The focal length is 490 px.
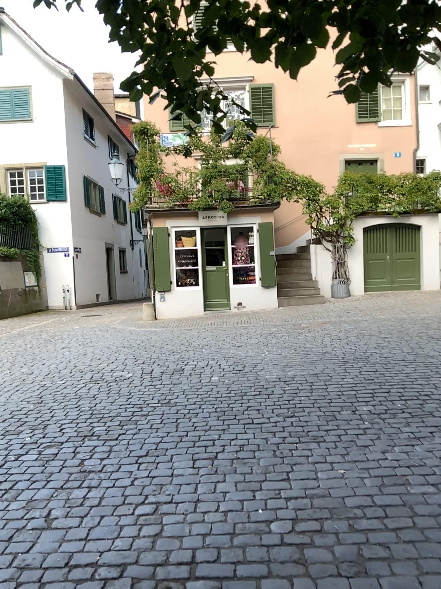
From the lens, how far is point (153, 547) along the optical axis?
8.57 feet

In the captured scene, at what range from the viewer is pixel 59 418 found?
488 centimetres

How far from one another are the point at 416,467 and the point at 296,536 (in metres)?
1.17

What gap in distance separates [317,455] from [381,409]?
1.14 m

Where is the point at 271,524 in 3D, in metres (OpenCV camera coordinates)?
(0.28, 1.32, 2.77)

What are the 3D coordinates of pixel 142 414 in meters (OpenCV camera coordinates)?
(-0.79, 1.21, 4.89)

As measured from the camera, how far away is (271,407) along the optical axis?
4.82 meters

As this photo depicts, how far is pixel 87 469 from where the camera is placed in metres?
3.64

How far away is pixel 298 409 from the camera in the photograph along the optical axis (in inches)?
185

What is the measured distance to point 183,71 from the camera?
7.32 ft

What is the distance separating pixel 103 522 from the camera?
2889 mm

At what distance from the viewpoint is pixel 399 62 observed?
2.38m

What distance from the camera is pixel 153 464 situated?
3.66 metres

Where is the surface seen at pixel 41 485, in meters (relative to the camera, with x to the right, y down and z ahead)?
(-1.26, 1.35, 3.42)

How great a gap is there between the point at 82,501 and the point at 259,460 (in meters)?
1.28
